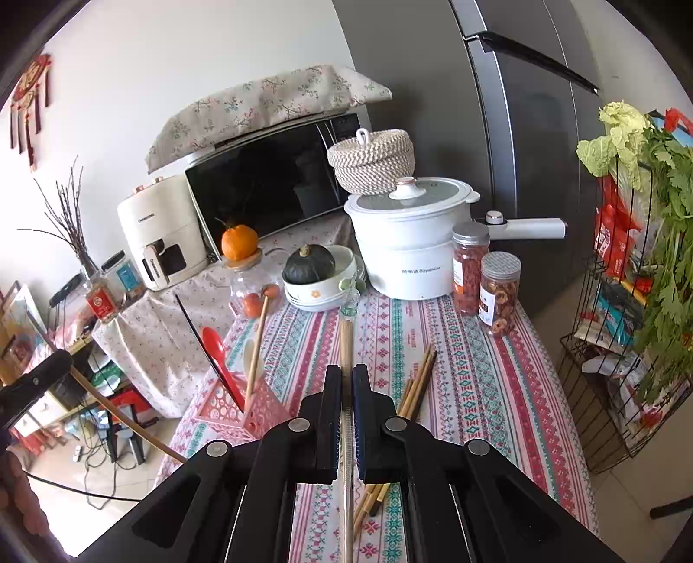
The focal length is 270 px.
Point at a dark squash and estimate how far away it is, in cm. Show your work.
Location: (311, 264)
Edge pixels: (286, 264), (334, 264)
Span in pixels = 334 − 286 = 48 px
True span ≈ 9.6 cm
Distance = focal length × true span ÷ span in pixels = 270 × 9.6 ÷ 48 = 54.0 cm
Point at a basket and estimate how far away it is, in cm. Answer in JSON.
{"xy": [369, 163], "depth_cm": 41.8}
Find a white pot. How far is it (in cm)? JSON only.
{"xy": [403, 229], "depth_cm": 38.4}
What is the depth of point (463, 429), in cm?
27.2
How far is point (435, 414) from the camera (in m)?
0.301
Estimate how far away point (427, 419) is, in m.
0.300
